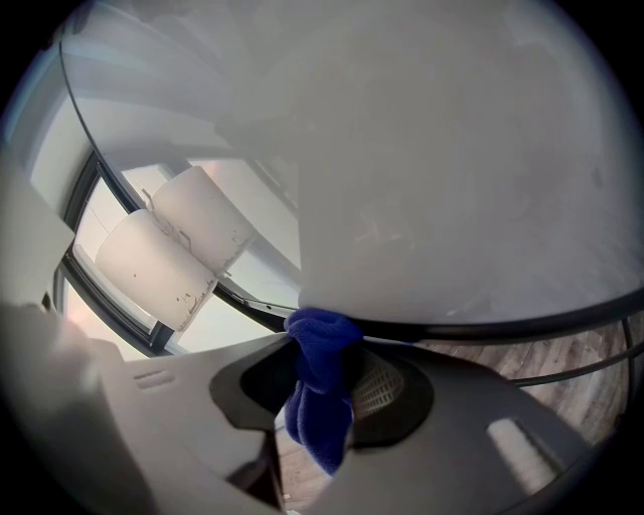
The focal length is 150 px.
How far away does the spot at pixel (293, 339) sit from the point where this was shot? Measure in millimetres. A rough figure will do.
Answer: 89mm
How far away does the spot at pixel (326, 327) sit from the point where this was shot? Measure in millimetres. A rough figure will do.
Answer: 93mm
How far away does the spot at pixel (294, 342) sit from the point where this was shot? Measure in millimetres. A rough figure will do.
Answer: 90mm
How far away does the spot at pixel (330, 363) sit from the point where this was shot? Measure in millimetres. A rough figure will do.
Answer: 89mm
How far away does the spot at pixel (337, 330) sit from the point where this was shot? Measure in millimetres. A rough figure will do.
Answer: 94mm
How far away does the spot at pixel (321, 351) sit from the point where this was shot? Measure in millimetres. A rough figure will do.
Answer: 88mm
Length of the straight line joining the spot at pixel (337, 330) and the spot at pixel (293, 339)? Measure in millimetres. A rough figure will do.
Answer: 29mm
